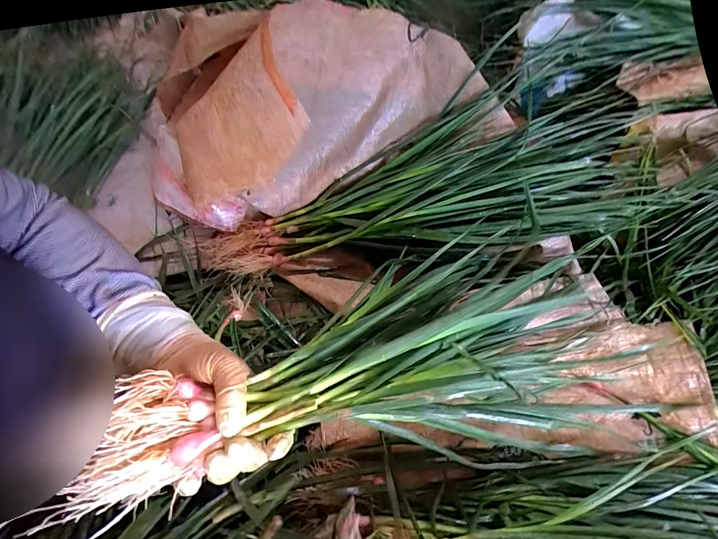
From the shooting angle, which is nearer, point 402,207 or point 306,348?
point 306,348

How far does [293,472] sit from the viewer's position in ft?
1.43

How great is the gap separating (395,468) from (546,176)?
0.46 m

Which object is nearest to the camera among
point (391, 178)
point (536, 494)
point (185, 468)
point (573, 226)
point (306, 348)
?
point (185, 468)

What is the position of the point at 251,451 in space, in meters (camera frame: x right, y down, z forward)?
(-0.075, 0.128, 0.257)

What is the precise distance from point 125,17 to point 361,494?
112.3 cm

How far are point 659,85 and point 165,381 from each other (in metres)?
0.90

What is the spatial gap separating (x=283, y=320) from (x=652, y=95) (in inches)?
29.60

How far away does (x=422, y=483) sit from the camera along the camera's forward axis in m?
0.43

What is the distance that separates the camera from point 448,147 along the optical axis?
22.84 inches

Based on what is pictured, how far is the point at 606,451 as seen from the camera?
49.7 centimetres

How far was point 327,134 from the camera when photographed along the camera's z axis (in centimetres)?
58.8

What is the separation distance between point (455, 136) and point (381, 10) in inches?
8.90

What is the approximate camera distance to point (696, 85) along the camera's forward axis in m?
0.66

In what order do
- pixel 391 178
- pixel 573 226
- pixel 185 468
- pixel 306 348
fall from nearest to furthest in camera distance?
pixel 185 468 → pixel 306 348 → pixel 573 226 → pixel 391 178

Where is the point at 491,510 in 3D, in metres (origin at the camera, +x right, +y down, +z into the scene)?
(0.154, 0.280, 0.424)

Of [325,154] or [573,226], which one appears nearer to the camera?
[573,226]

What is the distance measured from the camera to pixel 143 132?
0.71 metres

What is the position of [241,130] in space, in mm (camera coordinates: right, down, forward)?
(-137, -162, 426)

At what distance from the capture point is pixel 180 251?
1.954 ft

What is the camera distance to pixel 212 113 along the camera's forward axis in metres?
0.42

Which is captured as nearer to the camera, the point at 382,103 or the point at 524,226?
the point at 524,226

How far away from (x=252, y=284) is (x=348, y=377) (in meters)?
0.31
